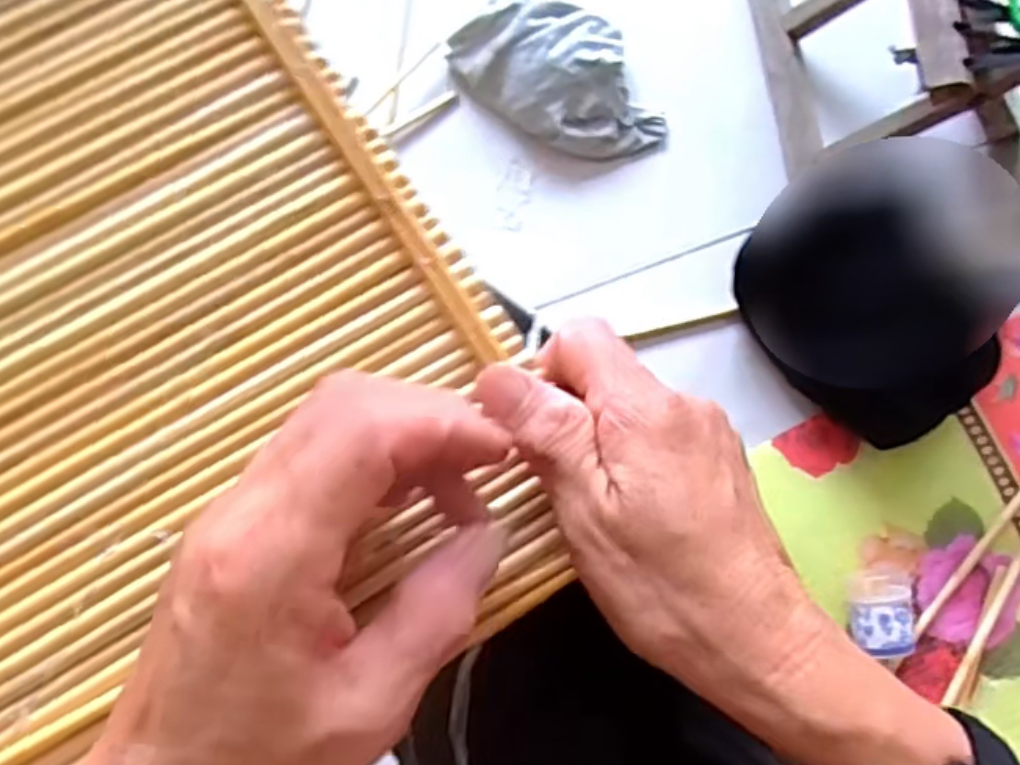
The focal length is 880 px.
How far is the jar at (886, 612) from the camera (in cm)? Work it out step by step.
Edge pixels: (881, 569), (881, 663)
Actual size ~ 7.8 cm
Size in the image = 663 - 569 = 94 px
Depth = focal length * actual size / size in the image = 880 * 7.8 / 94 = 73.0 cm
